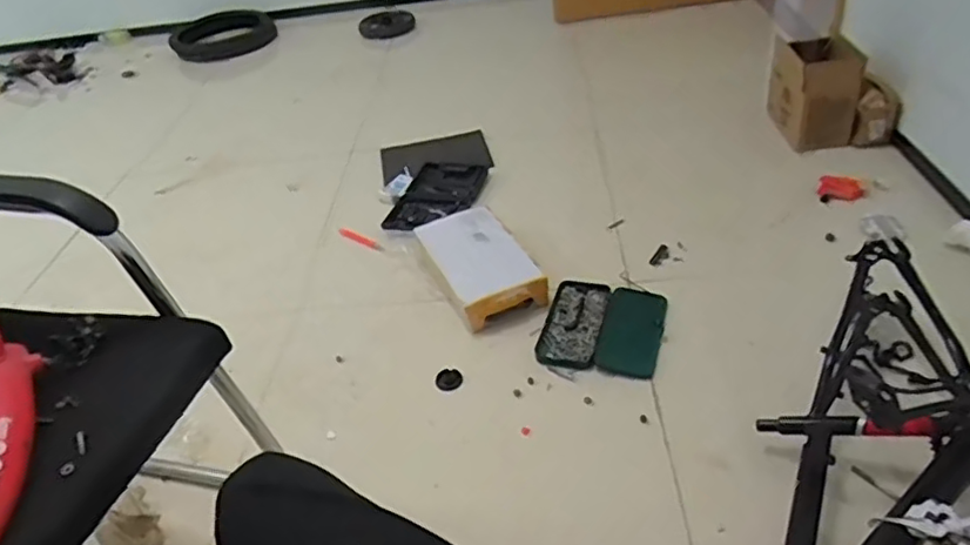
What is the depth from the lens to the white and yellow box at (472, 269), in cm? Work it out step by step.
Opposite edges: (413, 231), (547, 303)
True span across the line of sight ≈ 35.8 cm
Span in the image = √((547 − 413)² + (303 − 231)²) = 152 px
Focal length ≈ 690 px
Distance = focal length × true span ÷ span in the image = 690 × 35.8 ÷ 152 = 162.5 cm
